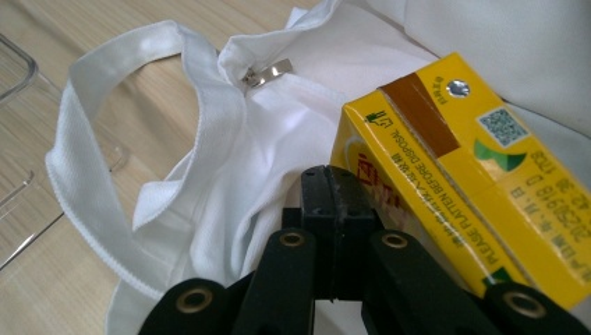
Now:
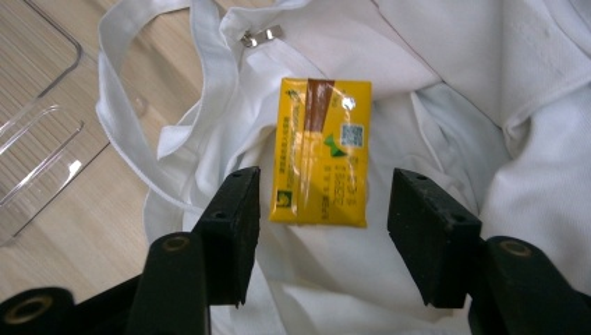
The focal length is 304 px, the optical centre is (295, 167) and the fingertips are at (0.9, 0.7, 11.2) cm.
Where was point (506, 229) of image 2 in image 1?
out of view
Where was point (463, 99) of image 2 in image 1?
[536, 117]
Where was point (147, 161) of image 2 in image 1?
[117, 233]
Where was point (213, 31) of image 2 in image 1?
[211, 68]
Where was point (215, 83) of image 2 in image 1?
[216, 115]
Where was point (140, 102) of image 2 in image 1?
[119, 152]
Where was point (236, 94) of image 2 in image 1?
[243, 133]
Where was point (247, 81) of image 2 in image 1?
[255, 120]
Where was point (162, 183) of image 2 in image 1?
[139, 267]
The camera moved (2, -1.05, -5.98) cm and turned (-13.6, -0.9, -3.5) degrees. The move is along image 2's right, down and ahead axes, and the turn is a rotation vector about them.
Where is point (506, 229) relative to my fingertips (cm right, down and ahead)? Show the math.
Match in image 1: out of view, so can't triangulate
Depth by eye ≈ 14.6 cm
Right of the camera ≈ 10.3 cm
Down from the camera ≈ 3.0 cm
From the fingertips = (right, down, depth) - fingertips = (10.3, 3.0, 14.6) - (0.9, 0.7, 11.2) = (9.4, 2.3, 3.4) cm
Is that point where the fingertips would close? no
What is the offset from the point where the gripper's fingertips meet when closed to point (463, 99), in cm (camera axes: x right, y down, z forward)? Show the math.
Match in image 1: (536, 117)
Lens distortion: small
Without the rotation = (536, 117) rotated by (13.6, 0.9, 3.5) degrees = (565, 54)
Disparity in x = 565 - 463 = 102 px
Pixels from centre = 565 - 295 = 270 px
Depth = (focal length * move right - pixels from centre * move ahead) / disparity = (304 * 2 - 270 * (-5.98)) / 102 = (608 - (-1614.6)) / 102 = 2222.6 / 102 = 21.8 cm
Right of the camera ≈ 12.2 cm
Down from the camera ≈ -4.9 cm
From the fingertips = (right, down, depth) - fingertips = (12.2, -4.9, 21.8) - (0.9, 0.7, 11.2) = (11.3, -5.6, 10.6) cm
Is that point where the fingertips would close? no
